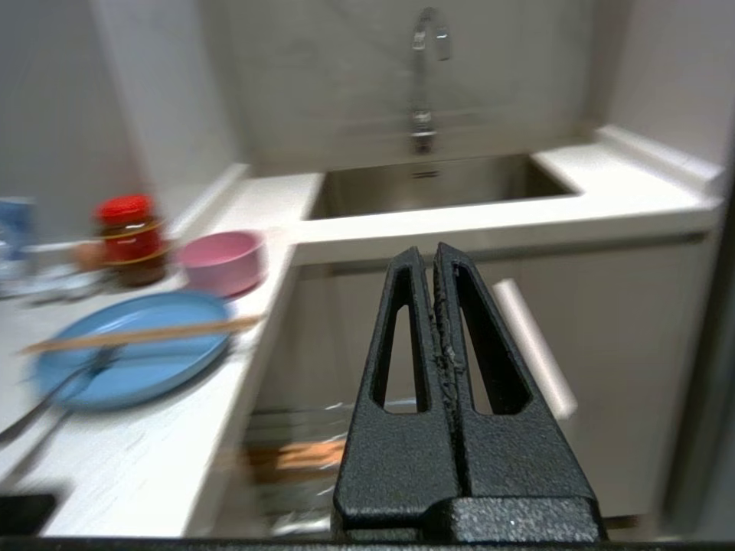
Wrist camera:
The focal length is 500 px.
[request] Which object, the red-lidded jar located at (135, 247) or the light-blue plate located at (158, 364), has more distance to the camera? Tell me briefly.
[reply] The red-lidded jar, by depth.
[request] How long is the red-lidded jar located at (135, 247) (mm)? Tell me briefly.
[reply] 123 millimeters end to end.
